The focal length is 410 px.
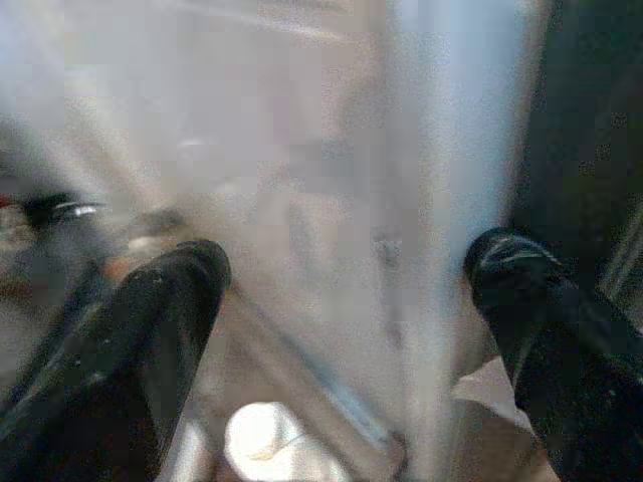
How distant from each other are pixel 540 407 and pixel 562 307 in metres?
0.020

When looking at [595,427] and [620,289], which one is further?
[620,289]

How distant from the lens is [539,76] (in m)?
0.078

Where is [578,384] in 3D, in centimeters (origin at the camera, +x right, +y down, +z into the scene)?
(4.0, 2.2, 6.4)

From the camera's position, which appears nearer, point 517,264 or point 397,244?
point 517,264

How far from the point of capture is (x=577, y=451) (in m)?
0.064

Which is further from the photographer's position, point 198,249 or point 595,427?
point 198,249

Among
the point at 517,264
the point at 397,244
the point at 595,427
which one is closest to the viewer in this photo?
the point at 595,427

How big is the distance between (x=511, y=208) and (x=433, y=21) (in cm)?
4.9

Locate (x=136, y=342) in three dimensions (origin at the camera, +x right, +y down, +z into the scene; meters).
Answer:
(-0.028, 0.015, 0.060)

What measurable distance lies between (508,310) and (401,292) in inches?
1.58

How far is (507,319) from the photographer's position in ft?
0.274

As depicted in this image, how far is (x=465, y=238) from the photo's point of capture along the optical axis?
9.6 centimetres

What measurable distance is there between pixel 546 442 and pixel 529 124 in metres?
0.061

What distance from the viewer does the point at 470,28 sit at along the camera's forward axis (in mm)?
68

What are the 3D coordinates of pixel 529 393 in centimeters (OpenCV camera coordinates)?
(3.9, 2.8, 7.6)

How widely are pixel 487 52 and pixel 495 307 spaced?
0.166 feet

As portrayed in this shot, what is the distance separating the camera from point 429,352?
12.6 centimetres

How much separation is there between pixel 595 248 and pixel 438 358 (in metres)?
0.055

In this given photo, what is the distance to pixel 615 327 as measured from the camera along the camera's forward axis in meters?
0.062

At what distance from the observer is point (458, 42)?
0.069 m

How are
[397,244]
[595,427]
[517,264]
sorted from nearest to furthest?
[595,427], [517,264], [397,244]

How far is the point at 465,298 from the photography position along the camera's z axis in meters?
0.110
